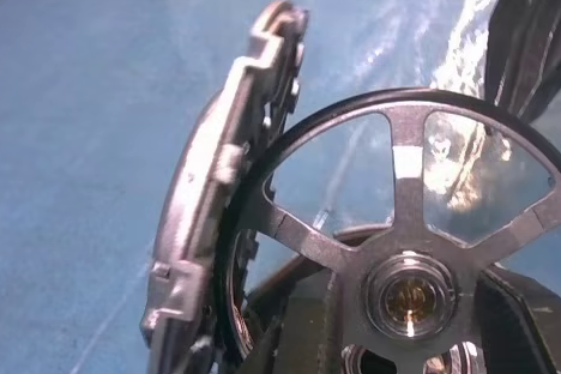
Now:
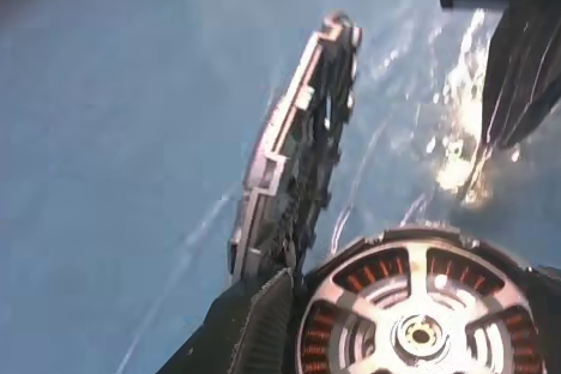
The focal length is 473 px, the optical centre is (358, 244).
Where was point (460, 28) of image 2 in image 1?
[448, 25]
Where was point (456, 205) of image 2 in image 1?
[442, 207]
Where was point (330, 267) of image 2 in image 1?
moved
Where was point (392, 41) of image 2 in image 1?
[376, 38]
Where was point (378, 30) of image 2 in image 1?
[359, 27]
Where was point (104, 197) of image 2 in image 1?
[62, 198]
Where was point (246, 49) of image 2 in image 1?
[223, 46]
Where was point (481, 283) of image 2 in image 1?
moved
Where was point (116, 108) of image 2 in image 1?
[82, 105]
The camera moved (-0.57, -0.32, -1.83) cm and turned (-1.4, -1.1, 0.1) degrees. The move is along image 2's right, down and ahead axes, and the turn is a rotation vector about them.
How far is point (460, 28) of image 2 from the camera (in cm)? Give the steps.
Match in image 1: (448, 25)
Lens distortion: small
Corrected for the turn = (448, 25) rotated by (1.4, 1.1, -0.1) degrees = (458, 10)
Parallax in y = 10 - 28 = -18 px
Pixels from centre = 10 - 244 = -234 px
Depth = (focal length · move down - pixels from centre · move ahead) / parallax = (473 · (-0.32) - (-234) · (-1.83)) / (-18) = (-151.36 - 428.22) / (-18) = -579.58 / (-18) = 32.2 cm
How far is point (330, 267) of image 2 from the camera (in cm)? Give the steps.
Match in image 1: it moved, so can't triangulate
Depth by eye ≈ 17.0 cm
